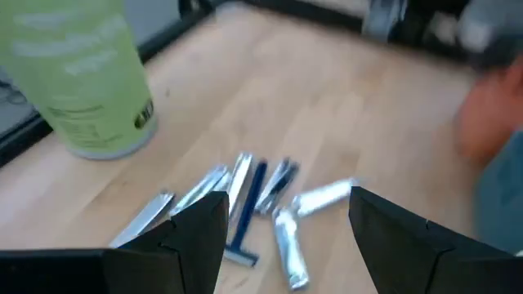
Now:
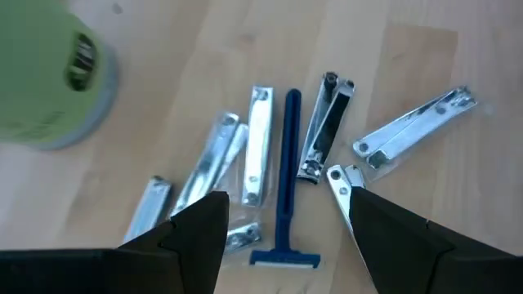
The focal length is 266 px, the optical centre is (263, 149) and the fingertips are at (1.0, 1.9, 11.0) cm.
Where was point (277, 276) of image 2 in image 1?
[228, 267]
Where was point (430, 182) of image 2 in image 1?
[333, 229]
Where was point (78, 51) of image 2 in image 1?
[146, 108]
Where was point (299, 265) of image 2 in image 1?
[245, 259]
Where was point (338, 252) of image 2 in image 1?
[270, 260]
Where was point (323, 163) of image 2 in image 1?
[271, 204]
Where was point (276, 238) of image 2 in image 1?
[234, 240]
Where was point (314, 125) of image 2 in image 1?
[272, 181]
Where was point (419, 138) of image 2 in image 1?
[329, 200]
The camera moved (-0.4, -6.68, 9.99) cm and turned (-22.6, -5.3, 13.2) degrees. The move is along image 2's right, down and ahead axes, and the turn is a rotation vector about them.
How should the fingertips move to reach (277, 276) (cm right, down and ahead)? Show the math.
Match in image 1: (228, 267)
Lens distortion: small
Corrected for the turn = (228, 267) rotated by (22.6, 5.3, -13.2) degrees = (269, 157)
Shift in y = 157 − 276 = -119 px
Pixels from centre = 157 − 149 = 8 px
Depth = (focal length × move down − pixels from centre × move ahead) ÷ shift = (266 × (-6.68) − 8 × 9.99) ÷ (-119) = (-1776.88 − 79.92) ÷ (-119) = -1856.8 ÷ (-119) = 15.6 cm
Right of the camera = (x − centre x) × depth ÷ focal length = (277 − 263) × 15.6 ÷ 266 = 0.8 cm
Down from the camera = (y − centre y) × depth ÷ focal length = (276 − 149) × 15.6 ÷ 266 = 7.4 cm
From the fingertips = (right, down, depth) − fingertips = (0.8, 7.4, 15.6) − (1.0, 1.9, 11.0) = (-0.2, 5.5, 4.6) cm
If I closed now, would that point be between the fingertips? no
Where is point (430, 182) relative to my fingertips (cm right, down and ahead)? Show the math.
Match in image 1: (333, 229)
Lens distortion: small
Corrected for the turn = (333, 229) rotated by (22.6, 5.3, -13.2) degrees = (362, 102)
Shift in y = 102 − 182 = -80 px
Pixels from centre = 102 − 149 = -47 px
Depth = (focal length × move down − pixels from centre × move ahead) ÷ shift = (266 × (-6.68) − (-47) × 9.99) ÷ (-80) = (-1776.88 − (-469.53)) ÷ (-80) = -1307.35 ÷ (-80) = 16.3 cm
Right of the camera = (x − centre x) × depth ÷ focal length = (430 − 263) × 16.3 ÷ 266 = 10.2 cm
Down from the camera = (y − centre y) × depth ÷ focal length = (182 − 149) × 16.3 ÷ 266 = 2.0 cm
From the fingertips = (right, down, depth) − fingertips = (10.2, 2.0, 16.3) − (1.0, 1.9, 11.0) = (9.2, 0.1, 5.3) cm
If I closed now, would that point be between the fingertips? no
